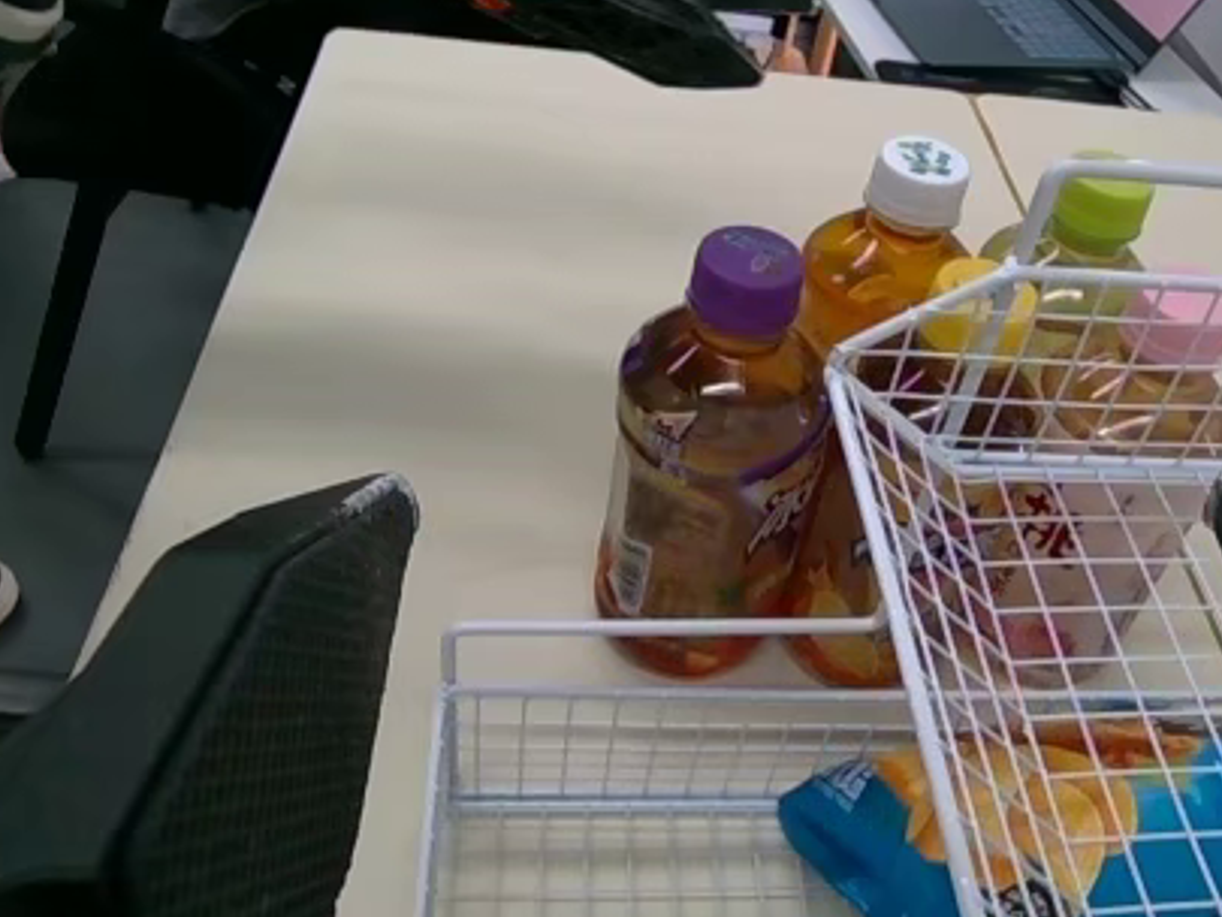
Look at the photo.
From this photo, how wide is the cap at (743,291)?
2.8 centimetres
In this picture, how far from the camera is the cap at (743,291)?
29.6 centimetres
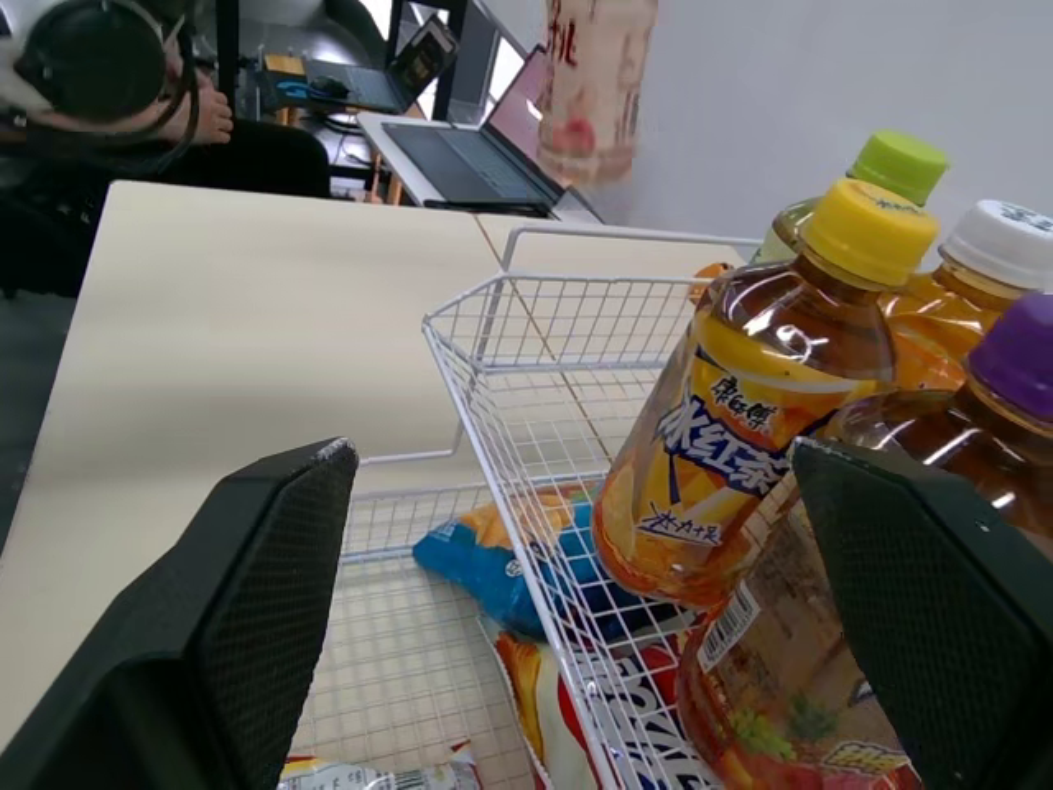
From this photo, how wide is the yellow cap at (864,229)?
2.8 centimetres
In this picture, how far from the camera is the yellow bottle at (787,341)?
16.8 centimetres
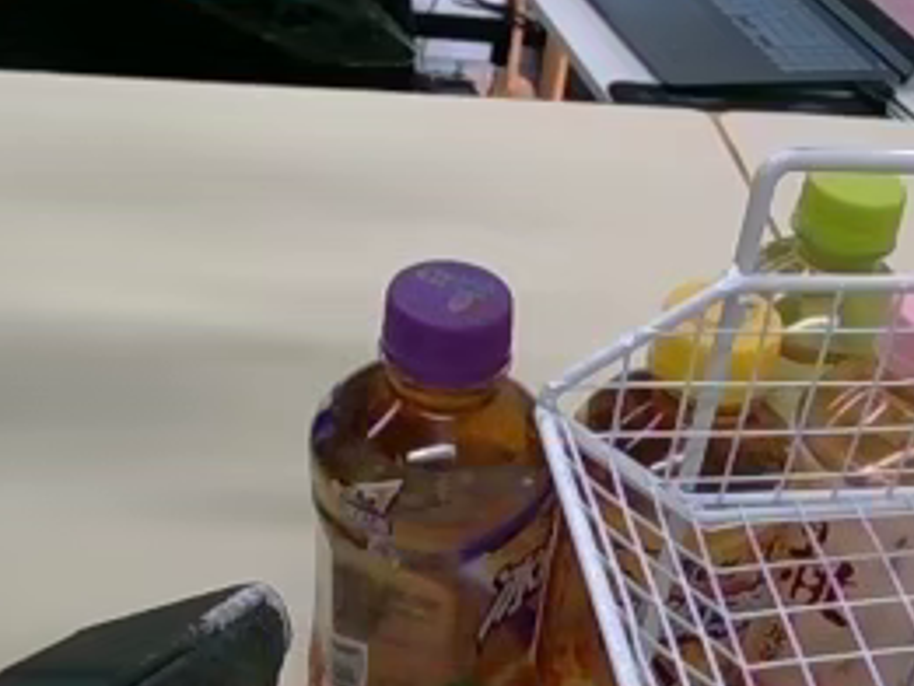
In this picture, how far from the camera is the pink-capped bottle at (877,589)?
34.2 centimetres
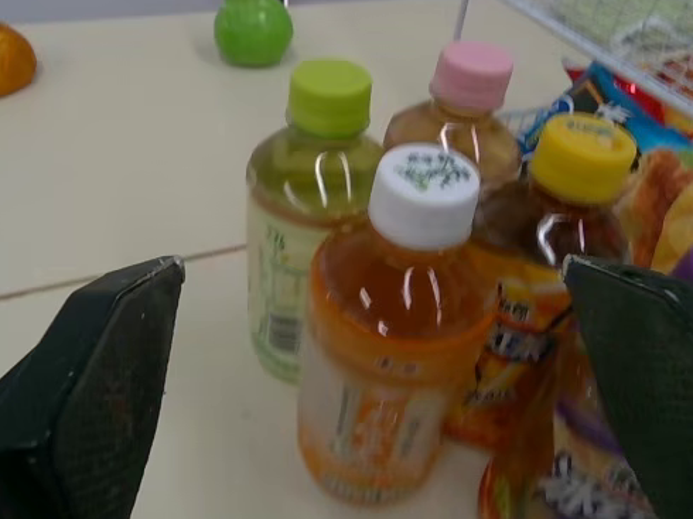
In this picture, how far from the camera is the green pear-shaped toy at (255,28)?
50.2 centimetres
